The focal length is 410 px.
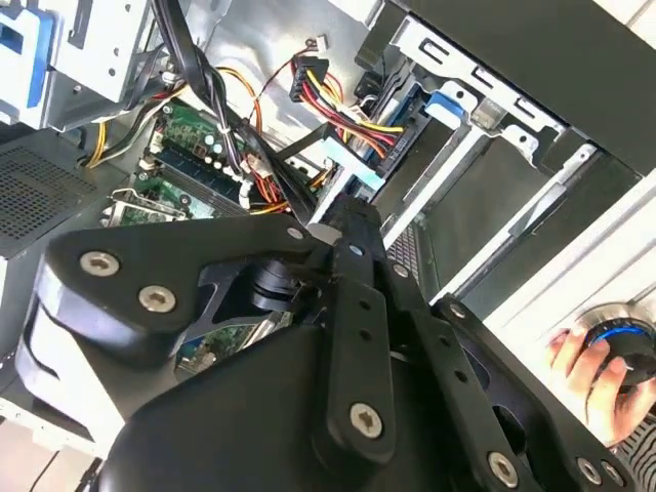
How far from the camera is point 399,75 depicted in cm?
25.0

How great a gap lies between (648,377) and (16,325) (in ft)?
1.870

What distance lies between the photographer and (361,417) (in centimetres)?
6.4

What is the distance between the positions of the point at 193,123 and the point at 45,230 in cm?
14.1

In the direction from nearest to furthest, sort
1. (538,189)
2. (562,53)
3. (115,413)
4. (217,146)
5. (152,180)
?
(115,413) < (562,53) < (538,189) < (217,146) < (152,180)

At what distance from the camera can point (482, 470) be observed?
63 mm

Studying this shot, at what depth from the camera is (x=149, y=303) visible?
0.069m

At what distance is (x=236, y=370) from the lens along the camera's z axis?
68mm

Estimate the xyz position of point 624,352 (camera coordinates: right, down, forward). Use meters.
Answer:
(0.280, 0.101, 0.377)

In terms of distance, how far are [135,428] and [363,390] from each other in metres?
0.035

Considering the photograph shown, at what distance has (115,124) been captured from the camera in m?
0.365

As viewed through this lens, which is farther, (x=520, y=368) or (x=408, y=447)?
(x=520, y=368)

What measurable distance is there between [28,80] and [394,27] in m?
0.169

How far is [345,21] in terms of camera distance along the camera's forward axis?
30.9 cm

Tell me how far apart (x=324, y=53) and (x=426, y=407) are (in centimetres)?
30.5

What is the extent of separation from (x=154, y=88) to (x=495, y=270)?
271 millimetres

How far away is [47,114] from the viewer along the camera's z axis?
0.210m

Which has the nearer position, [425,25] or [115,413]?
[115,413]

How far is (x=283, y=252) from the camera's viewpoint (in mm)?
105

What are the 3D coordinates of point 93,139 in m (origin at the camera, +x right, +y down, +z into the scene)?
(-0.217, -0.097, 0.376)

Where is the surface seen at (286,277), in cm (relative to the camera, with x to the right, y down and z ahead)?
(-1.0, 0.9, 10.8)

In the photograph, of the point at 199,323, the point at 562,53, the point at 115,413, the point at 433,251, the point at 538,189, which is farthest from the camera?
the point at 433,251

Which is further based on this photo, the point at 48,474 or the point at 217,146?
the point at 48,474
